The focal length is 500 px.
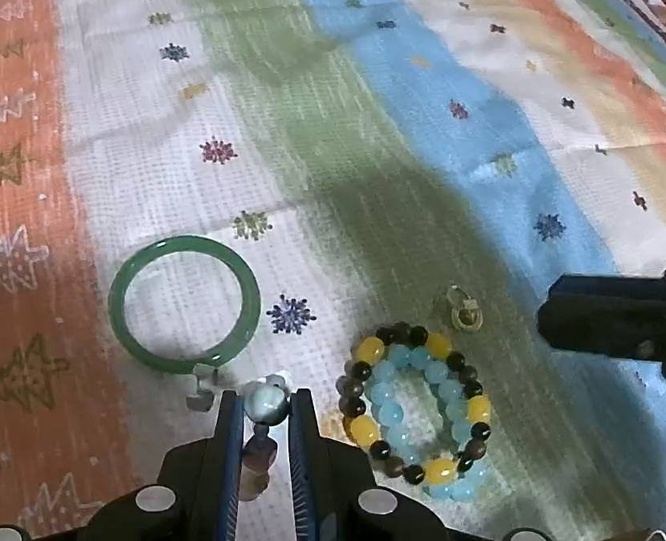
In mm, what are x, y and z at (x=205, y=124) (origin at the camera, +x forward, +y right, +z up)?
(300, -80, 94)

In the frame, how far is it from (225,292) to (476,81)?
294 mm

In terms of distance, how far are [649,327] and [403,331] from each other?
14.3cm

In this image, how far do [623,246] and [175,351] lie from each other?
1.057 feet

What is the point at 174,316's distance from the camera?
228mm

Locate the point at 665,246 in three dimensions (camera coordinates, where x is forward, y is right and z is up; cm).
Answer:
(34.9, 28.4, 2.2)

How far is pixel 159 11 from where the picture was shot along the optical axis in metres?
0.364

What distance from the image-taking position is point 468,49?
16.77 inches

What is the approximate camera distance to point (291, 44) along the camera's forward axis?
36.9 centimetres

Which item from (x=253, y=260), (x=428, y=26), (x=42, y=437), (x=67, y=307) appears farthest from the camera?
(x=428, y=26)

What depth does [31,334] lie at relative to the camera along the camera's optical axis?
203mm

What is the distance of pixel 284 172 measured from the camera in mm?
294

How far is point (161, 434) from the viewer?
19.6cm

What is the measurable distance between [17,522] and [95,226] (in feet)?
0.515

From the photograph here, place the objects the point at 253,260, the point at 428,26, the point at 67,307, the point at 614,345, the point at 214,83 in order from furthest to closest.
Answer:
the point at 428,26 > the point at 214,83 > the point at 253,260 > the point at 67,307 > the point at 614,345

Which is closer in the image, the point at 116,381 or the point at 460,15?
the point at 116,381

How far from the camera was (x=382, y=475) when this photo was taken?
0.688ft

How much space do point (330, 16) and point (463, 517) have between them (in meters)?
0.403

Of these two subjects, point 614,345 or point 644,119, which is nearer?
point 614,345

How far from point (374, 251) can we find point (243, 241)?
7.2cm

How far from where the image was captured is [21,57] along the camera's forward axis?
30.4cm

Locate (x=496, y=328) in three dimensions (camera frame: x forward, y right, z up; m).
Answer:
(0.268, 0.093, -0.032)

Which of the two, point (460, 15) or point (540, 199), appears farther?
point (460, 15)
